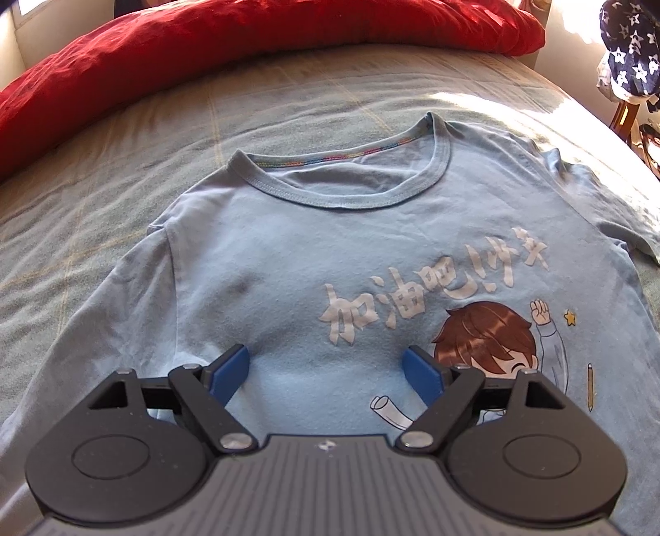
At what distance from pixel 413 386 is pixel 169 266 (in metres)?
0.153

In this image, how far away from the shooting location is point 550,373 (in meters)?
0.136

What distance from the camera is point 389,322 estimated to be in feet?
0.518

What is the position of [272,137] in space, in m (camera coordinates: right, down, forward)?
(-0.051, -0.133, 0.266)

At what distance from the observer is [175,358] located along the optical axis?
0.471 feet

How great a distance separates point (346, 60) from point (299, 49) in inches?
3.47

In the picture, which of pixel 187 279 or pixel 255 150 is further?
pixel 255 150

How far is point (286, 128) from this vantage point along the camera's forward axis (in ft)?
0.895

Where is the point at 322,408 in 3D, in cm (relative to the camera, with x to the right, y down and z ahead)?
(-0.2, 6.1, 13.5)

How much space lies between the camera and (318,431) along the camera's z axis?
12.9 cm

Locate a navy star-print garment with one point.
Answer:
(631,50)

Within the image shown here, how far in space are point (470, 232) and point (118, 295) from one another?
9.16 inches

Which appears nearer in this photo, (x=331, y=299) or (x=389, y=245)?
(x=331, y=299)

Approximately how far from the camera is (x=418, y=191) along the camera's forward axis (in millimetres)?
212

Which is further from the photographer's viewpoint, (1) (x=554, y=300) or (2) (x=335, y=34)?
(2) (x=335, y=34)

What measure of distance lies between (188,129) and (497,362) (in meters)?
0.360

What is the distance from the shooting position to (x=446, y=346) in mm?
149

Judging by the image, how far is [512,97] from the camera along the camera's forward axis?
1.177ft
